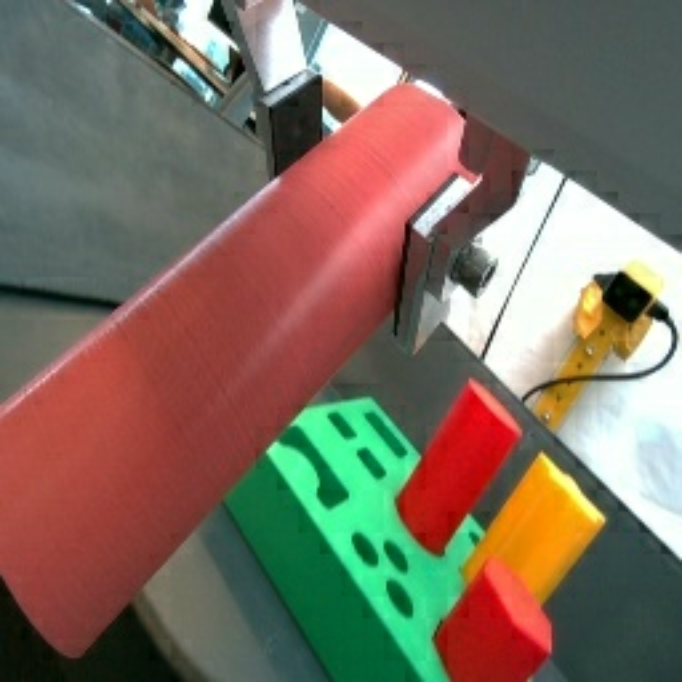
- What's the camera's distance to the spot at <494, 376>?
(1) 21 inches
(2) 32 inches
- 1
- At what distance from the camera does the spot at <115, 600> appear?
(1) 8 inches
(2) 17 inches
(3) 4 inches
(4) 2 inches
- 3
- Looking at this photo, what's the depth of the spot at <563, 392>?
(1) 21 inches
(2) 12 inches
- 1
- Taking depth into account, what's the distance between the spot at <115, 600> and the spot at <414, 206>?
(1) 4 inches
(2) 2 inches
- 1
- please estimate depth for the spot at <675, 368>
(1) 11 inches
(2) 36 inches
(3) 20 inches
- 3
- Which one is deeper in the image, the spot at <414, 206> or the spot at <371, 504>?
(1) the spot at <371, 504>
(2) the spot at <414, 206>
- 1
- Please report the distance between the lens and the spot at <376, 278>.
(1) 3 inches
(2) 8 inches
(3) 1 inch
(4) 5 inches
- 4
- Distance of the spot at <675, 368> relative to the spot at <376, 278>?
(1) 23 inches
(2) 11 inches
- 1
